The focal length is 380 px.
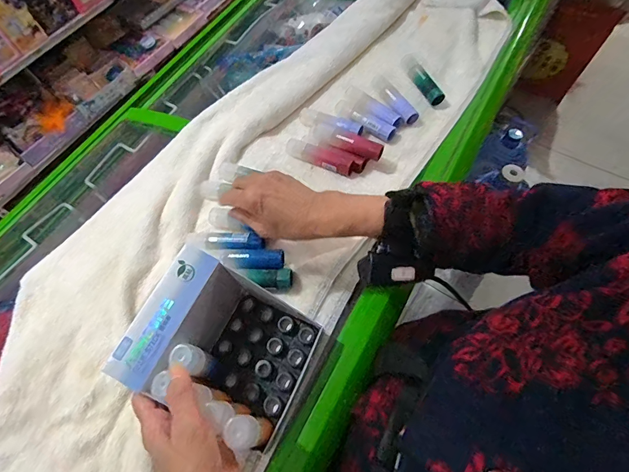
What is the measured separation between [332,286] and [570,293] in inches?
10.09

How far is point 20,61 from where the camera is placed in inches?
49.71

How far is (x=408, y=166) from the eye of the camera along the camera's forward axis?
526mm

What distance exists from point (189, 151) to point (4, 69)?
1.233 m

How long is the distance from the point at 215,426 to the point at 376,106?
0.460 m

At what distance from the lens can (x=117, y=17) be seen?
1624 millimetres

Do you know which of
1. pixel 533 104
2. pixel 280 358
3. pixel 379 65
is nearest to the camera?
pixel 280 358

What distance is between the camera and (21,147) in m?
1.457

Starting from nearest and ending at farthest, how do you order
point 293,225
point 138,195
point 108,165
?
point 293,225
point 138,195
point 108,165

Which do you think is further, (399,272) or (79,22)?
(79,22)

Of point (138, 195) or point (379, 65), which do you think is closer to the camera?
point (138, 195)

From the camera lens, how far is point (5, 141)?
143.9cm

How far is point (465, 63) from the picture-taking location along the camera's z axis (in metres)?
0.605

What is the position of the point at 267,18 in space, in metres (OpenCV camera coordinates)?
(-0.119, -0.546, 0.898)

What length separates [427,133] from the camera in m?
0.557

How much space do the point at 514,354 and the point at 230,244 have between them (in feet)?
1.034

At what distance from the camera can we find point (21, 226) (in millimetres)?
616

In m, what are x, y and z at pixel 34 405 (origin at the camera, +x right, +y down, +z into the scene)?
(-0.285, 0.170, 0.386)

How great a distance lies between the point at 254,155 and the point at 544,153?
1.494 m

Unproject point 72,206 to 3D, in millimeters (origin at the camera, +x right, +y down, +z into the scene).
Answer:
(-441, -54, 662)

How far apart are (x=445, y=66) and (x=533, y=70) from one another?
1379 millimetres

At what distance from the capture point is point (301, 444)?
390mm
